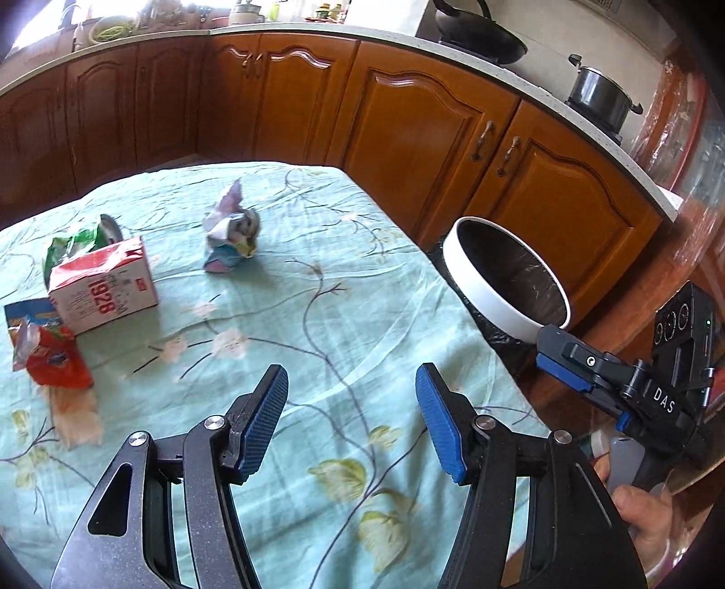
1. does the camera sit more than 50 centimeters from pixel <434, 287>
No.
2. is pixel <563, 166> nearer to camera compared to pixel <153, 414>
No.
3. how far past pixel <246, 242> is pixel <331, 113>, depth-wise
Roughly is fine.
51 centimeters.
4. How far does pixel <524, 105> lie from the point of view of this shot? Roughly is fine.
42 centimeters.
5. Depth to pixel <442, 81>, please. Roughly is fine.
49 centimeters.
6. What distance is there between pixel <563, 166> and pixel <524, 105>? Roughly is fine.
16 centimeters.
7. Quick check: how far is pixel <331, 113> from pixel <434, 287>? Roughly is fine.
72 centimeters.
